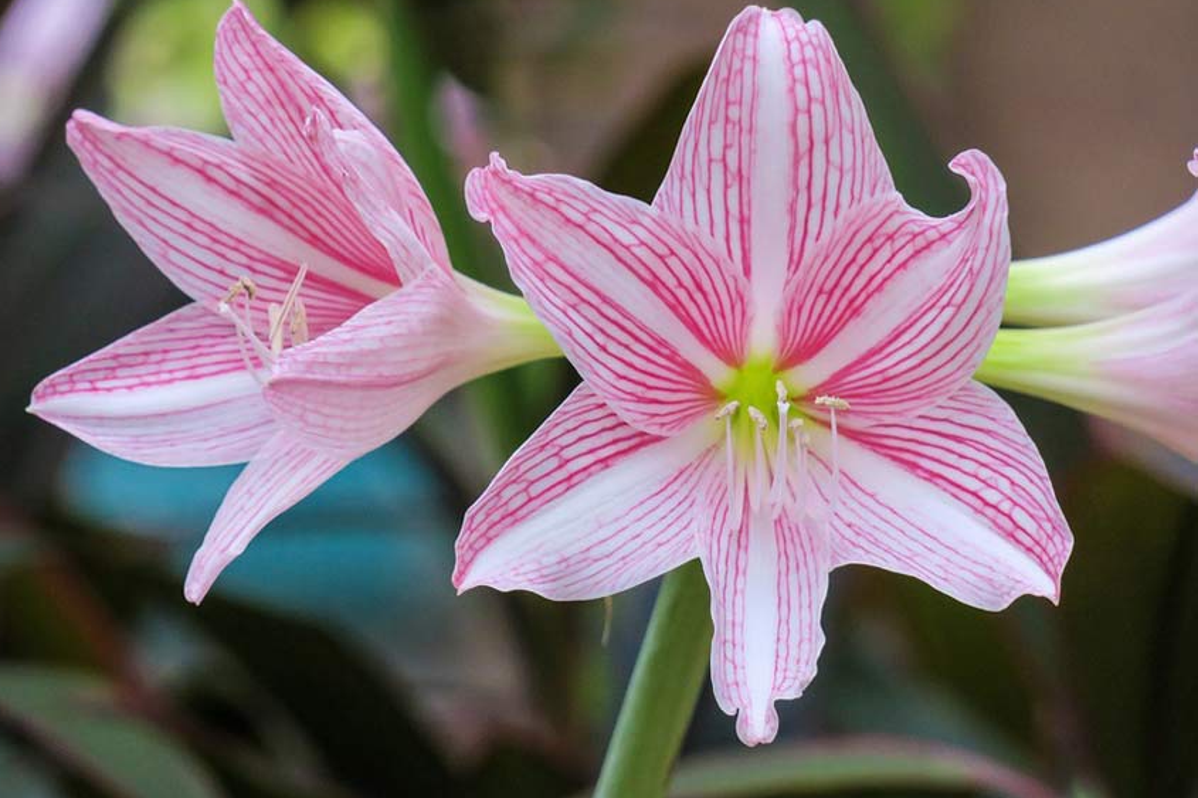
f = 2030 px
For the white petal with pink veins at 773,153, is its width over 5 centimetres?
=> No.
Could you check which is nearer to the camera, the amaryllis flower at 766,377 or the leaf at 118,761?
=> The amaryllis flower.
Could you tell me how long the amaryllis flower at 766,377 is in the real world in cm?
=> Approx. 12.1 centimetres.
